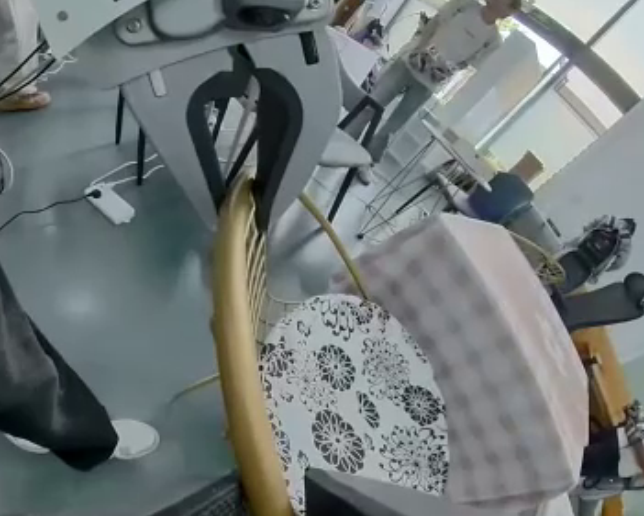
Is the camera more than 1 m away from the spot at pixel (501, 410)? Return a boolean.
false

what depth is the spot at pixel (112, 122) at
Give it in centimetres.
117.6 cm

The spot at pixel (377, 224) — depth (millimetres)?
1947 mm

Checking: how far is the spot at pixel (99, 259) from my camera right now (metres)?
0.766 m

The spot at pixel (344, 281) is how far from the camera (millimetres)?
745 mm

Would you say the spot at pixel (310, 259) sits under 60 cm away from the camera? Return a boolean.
false

